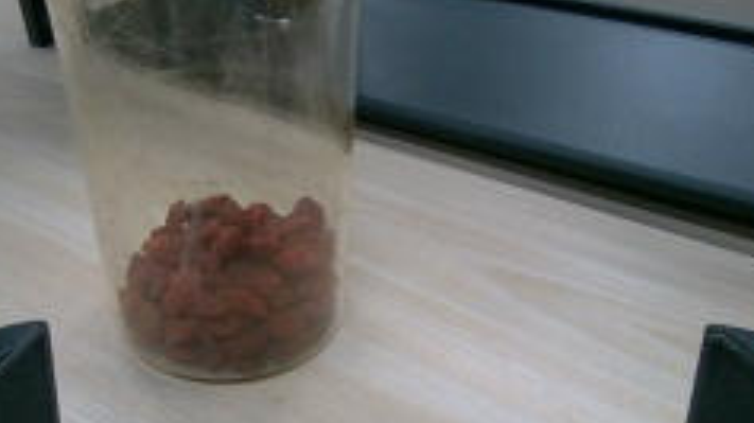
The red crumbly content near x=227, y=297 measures 5.2 cm across.
